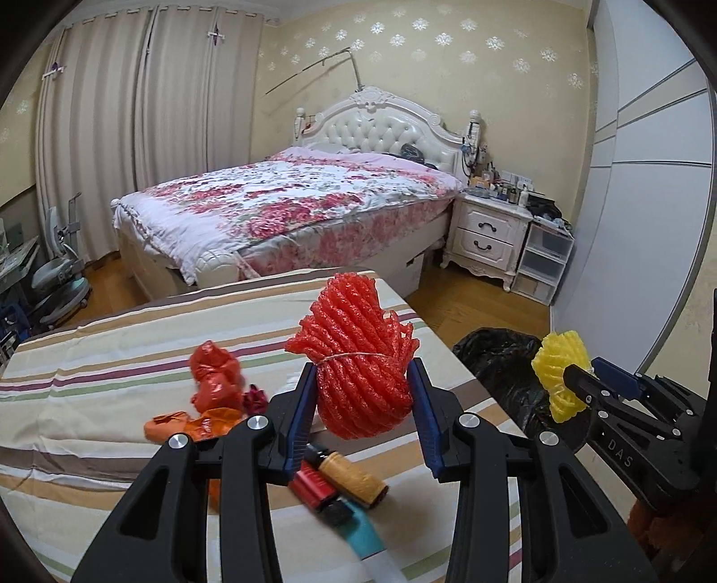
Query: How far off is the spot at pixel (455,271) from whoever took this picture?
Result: That's 189.1 centimeters.
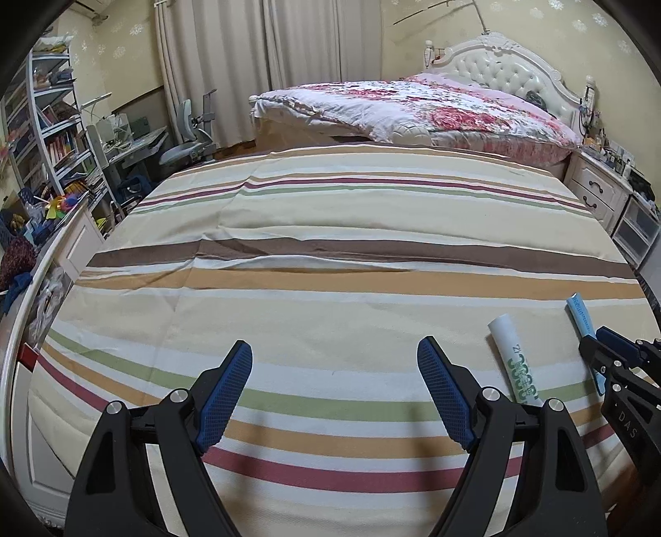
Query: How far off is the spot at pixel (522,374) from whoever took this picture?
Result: That's 11.1 centimeters.
